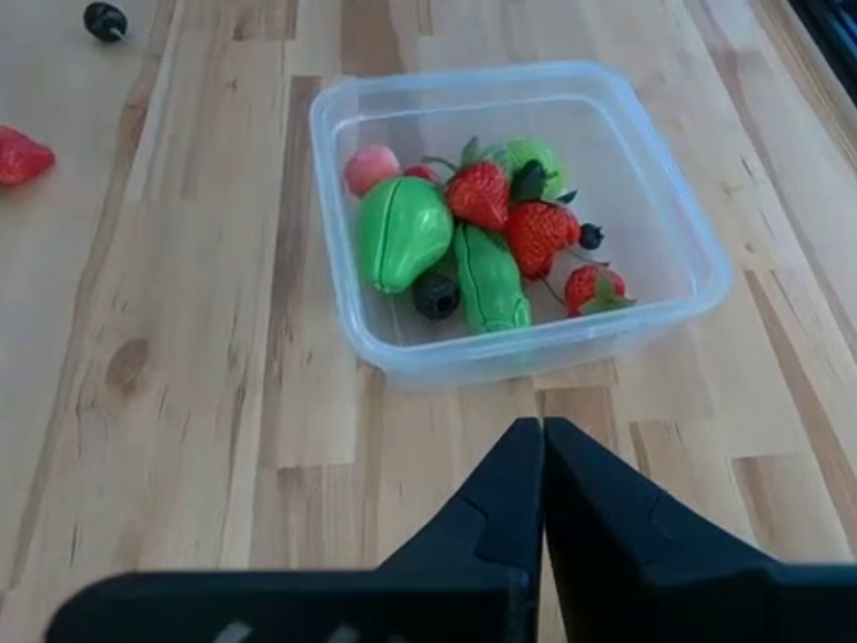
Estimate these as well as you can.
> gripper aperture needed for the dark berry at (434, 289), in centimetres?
roughly 2.5 centimetres
